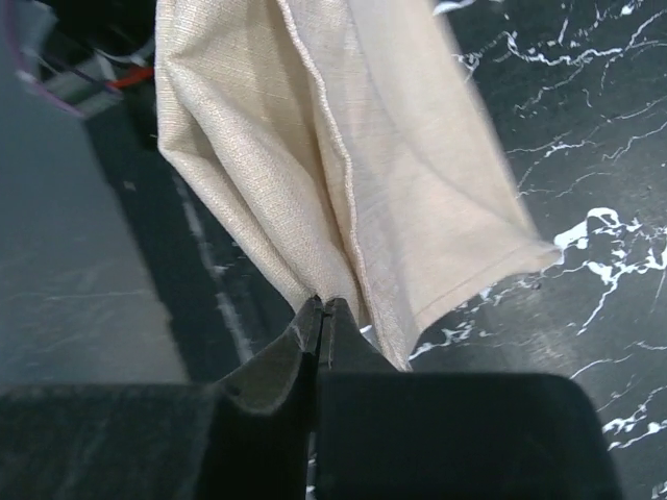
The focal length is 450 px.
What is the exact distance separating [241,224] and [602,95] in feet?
0.946

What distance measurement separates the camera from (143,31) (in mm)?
345

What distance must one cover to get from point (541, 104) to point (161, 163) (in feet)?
0.979

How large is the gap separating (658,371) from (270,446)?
346 mm

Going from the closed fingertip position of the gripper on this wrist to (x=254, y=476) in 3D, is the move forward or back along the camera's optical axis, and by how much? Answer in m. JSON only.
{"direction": "back", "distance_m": 0.099}

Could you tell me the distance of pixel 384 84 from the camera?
0.308 metres

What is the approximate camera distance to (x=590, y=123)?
0.314m

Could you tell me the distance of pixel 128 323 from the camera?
376 mm

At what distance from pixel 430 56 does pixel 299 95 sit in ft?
0.594

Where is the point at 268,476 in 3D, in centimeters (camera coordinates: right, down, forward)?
(-0.8, 2.8, 5.6)

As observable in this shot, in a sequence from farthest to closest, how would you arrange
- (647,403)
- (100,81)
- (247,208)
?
1. (100,81)
2. (647,403)
3. (247,208)

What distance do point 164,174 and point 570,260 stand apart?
32.0 centimetres

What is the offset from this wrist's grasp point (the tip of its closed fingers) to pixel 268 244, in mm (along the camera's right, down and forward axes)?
(-20, -21, 13)

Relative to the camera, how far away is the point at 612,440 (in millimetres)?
304

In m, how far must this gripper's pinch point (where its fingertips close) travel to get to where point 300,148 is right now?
0.069

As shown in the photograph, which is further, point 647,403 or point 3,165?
point 3,165

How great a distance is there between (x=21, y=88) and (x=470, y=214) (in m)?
0.400

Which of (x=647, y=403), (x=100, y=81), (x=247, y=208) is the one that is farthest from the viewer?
(x=100, y=81)

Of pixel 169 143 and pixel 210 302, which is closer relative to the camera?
pixel 169 143

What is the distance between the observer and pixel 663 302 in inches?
11.88

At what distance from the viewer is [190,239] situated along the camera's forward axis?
368 millimetres

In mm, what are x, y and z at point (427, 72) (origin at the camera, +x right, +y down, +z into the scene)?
(68, -127, 322)

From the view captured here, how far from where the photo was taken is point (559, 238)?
0.316 metres

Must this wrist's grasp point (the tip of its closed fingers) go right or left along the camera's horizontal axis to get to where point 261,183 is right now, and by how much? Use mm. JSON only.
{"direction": "left", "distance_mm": 21}

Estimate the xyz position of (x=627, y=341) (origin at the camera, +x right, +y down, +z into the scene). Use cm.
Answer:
(20.5, 6.3, 30.5)

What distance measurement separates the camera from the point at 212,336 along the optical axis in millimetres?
361

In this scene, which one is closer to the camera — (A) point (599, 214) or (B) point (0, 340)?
(A) point (599, 214)
